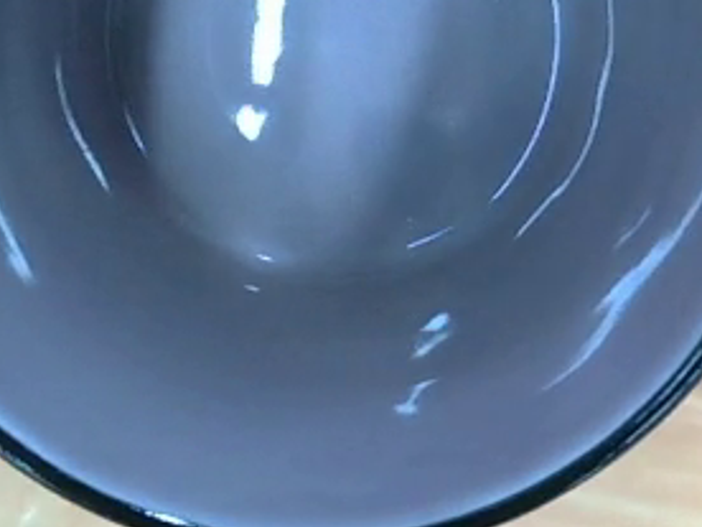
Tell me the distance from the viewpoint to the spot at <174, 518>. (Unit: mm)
about 91 millimetres
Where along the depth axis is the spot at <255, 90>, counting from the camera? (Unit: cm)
about 11.7 centimetres
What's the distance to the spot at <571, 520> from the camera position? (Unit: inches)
about 11.2 inches
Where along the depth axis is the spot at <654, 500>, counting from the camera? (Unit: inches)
about 11.5 inches
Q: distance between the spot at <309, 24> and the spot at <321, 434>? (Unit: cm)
about 4.8 centimetres
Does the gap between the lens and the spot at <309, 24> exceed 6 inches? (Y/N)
N
